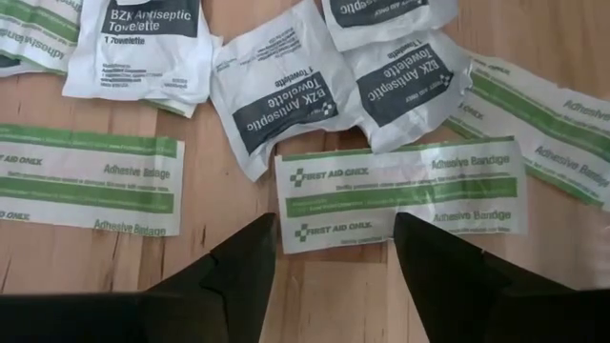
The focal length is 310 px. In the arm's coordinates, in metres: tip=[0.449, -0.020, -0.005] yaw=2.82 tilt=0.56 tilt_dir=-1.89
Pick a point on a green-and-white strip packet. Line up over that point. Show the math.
Green-and-white strip packet: pixel (452, 182)
Where the gripper would land: (340, 223)
Error right in the picture ≈ 0.042 m
Error up in the picture ≈ 0.015 m
Picture right, in the arm's axes = (cos(yaw), sin(yaw)) = (cos(2.82), sin(2.82)) = (-0.949, 0.316)
Picture up, in the arm's axes = (-sin(yaw), cos(yaw)) = (-0.316, -0.949)
Move = error right · picture right + error up · picture up = 0.042 · (-0.949, 0.316) + 0.015 · (-0.316, -0.949) = (-0.045, -0.001) m
New position = tip + move = (0.449, -0.020) + (-0.045, -0.001) = (0.404, -0.021) m
Distance to move = √((-0.045)² + (-0.001)²) = 0.045 m
Lined up before the move (within 0.02 m)? 0.045 ≥ 0.02, so no
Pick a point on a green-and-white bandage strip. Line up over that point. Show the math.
Green-and-white bandage strip: pixel (516, 105)
Where the gripper would land: (340, 223)
Error right in the picture ≈ 0.068 m
Error up in the picture ≈ 0.045 m
Picture right, in the arm's axes = (cos(yaw), sin(yaw)) = (cos(2.82), sin(2.82)) = (-0.949, 0.316)
Picture up, in the arm's axes = (-sin(yaw), cos(yaw)) = (-0.316, -0.949)
Move = error right · picture right + error up · picture up = 0.068 · (-0.949, 0.316) + 0.045 · (-0.316, -0.949) = (-0.079, -0.021) m
New position = tip + move = (0.449, -0.020) + (-0.079, -0.021) = (0.370, -0.041) m
Distance to move = √((-0.079)² + (-0.021)²) = 0.082 m
Lined up before the move (within 0.02 m)? 0.082 ≥ 0.02, so no
